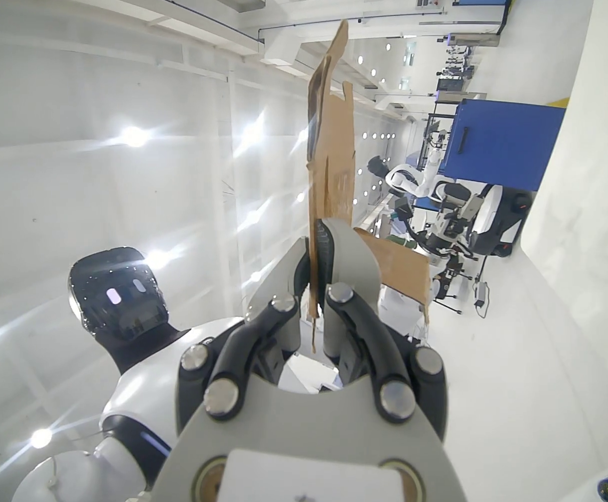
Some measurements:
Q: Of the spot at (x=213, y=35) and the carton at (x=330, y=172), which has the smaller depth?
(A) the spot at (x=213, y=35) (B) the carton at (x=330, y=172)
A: B
